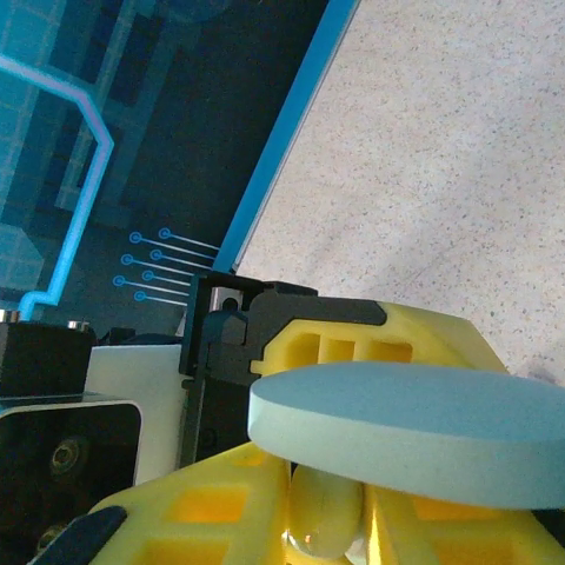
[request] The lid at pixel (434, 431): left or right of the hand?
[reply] right
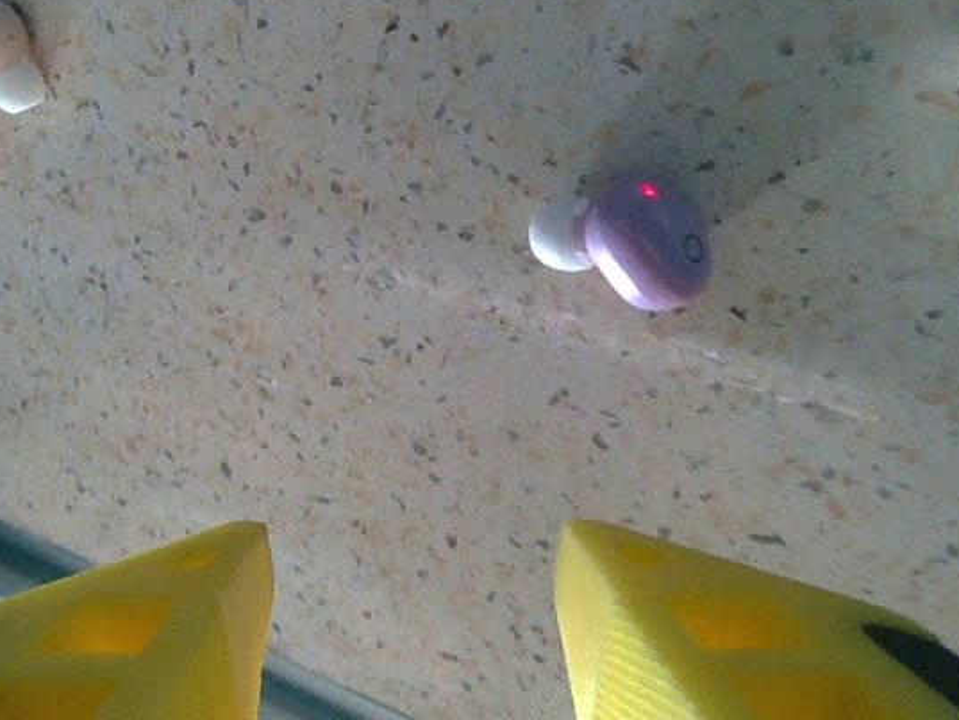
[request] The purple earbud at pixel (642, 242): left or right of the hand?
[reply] right
